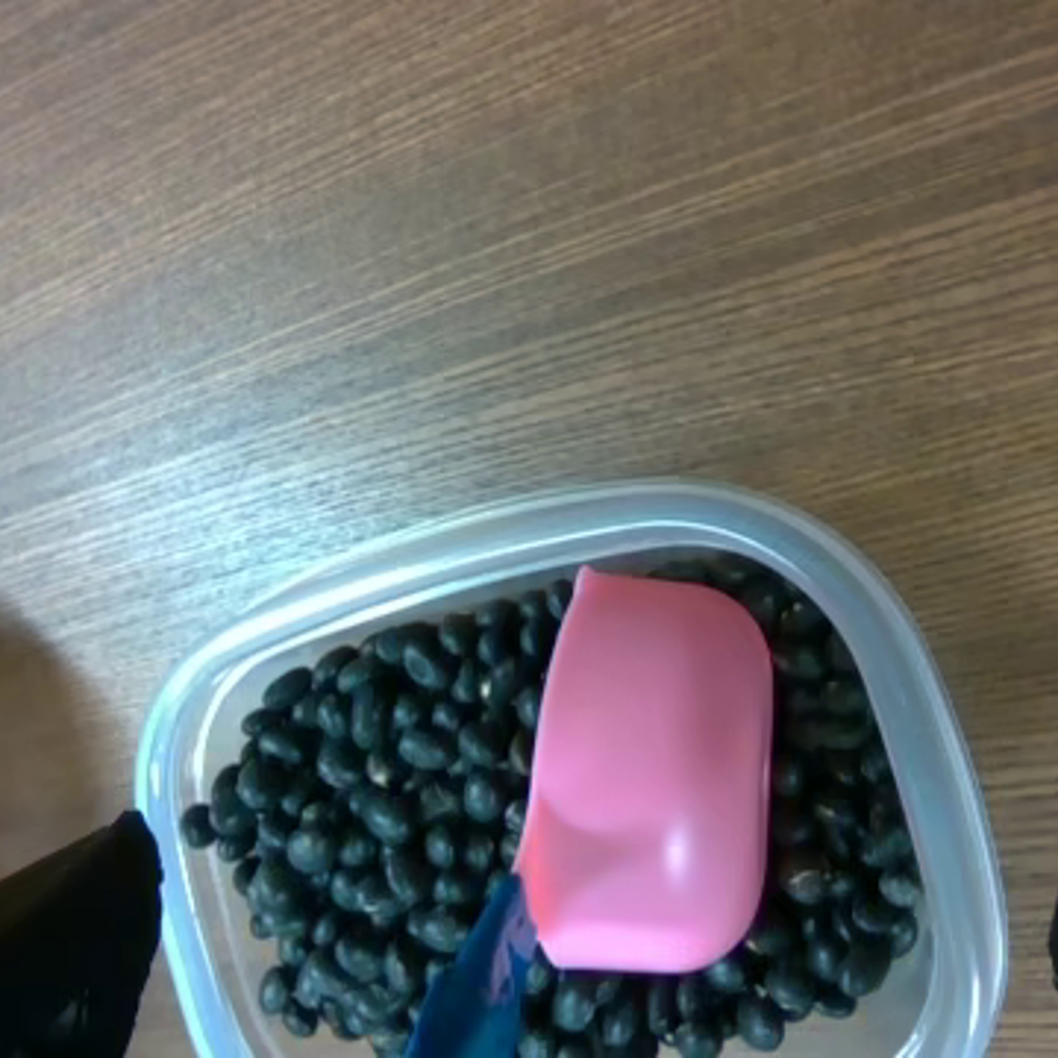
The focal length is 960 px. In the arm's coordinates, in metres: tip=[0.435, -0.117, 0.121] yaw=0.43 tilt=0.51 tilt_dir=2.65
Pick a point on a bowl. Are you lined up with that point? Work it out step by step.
Bowl: pixel (621, 527)
Spot straight below the gripper: (764, 710)
Error right in the image ≈ -0.021 m
Error up in the image ≈ 0.033 m
Image right, in the arm's axes = (cos(yaw), sin(yaw)) = (cos(0.43), sin(0.43)) = (0.909, 0.417)
Image up, in the arm's axes = (-sin(yaw), cos(yaw)) = (-0.417, 0.909)
Move = error right × image right + error up × image up = -0.021 × (0.909, 0.417) + 0.033 × (-0.417, 0.909) = (-0.033, 0.021) m
New position = tip + move = (0.435, -0.117) + (-0.033, 0.021) = (0.402, -0.096) m
Distance to move = √((-0.033)² + 0.021²) = 0.039 m
Lined up (within 0.02 m)? 0.039 ≥ 0.02, so no
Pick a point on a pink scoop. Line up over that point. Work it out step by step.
Pink scoop: pixel (648, 797)
Spot straight below the gripper: (764, 710)
Error right in the image ≈ -0.015 m
Error up in the image ≈ -0.012 m
Image right, in the arm's axes = (cos(yaw), sin(yaw)) = (cos(0.43), sin(0.43)) = (0.909, 0.417)
Image up, in the arm's axes = (-sin(yaw), cos(yaw)) = (-0.417, 0.909)
Move = error right × image right + error up × image up = -0.015 × (0.909, 0.417) + (-0.012) × (-0.417, 0.909) = (-0.009, -0.017) m
New position = tip + move = (0.435, -0.117) + (-0.009, -0.017) = (0.426, -0.134) m
Distance to move = √((-0.009)² + (-0.017)²) = 0.019 m
Lined up before the move (within 0.02 m)? 0.019 < 0.02, so yes
